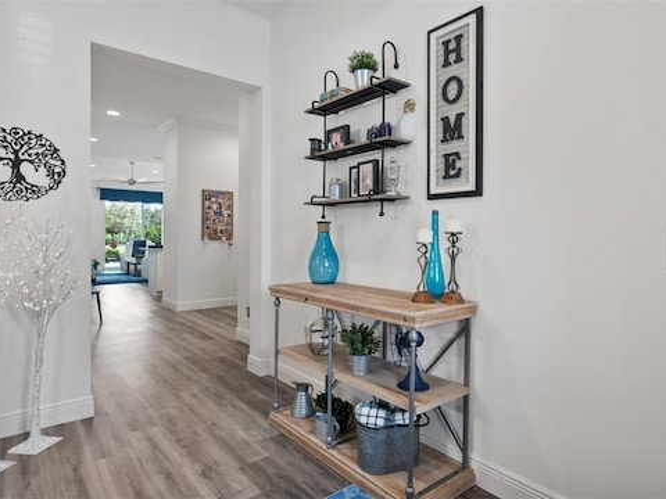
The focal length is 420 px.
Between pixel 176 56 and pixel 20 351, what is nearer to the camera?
pixel 20 351

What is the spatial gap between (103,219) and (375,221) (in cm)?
1221

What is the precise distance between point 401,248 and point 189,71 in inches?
80.7

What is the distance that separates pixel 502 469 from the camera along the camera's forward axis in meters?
1.75

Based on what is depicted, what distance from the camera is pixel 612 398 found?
1406 mm

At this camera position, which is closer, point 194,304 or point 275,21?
point 275,21

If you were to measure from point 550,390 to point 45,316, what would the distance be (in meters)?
2.60

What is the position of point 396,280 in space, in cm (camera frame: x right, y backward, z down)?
(35, -228, 17)

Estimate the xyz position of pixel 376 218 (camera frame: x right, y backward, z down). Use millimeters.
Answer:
(260, -2420, -181)

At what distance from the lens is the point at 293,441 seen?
7.59 ft

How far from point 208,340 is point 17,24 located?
9.94ft

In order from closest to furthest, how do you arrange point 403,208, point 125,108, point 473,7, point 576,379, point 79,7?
point 576,379 < point 473,7 < point 403,208 < point 79,7 < point 125,108

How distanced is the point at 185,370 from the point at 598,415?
302 cm

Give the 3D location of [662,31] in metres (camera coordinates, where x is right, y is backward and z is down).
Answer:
(1.06, -1.26, -0.70)

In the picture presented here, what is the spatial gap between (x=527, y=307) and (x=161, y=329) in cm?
444

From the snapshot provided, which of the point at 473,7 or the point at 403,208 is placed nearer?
the point at 473,7

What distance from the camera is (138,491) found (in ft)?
6.30

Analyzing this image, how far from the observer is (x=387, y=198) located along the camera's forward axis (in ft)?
7.23

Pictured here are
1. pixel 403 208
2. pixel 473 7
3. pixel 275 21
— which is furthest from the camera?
pixel 275 21

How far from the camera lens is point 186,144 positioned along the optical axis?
621 centimetres

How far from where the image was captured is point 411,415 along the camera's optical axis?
5.37 feet

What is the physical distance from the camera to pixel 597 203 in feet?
4.69

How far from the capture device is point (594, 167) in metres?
1.44
